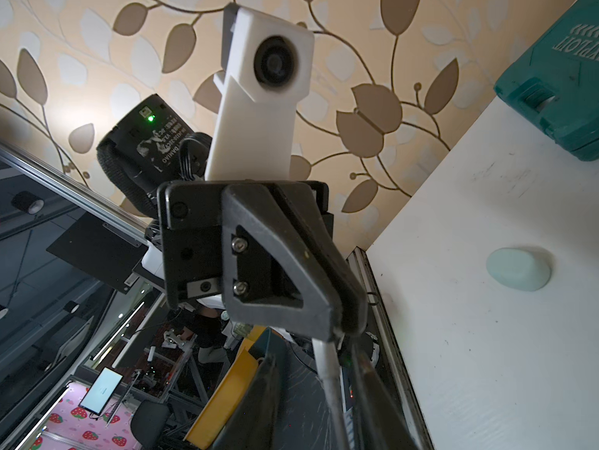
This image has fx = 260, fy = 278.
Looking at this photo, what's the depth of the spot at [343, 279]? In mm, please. About 105 mm
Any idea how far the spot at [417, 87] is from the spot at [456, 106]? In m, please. About 0.097 m
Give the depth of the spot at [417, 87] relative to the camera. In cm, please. About 55.7 cm
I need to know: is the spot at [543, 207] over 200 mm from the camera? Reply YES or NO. YES
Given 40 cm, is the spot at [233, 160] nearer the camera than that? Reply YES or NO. YES
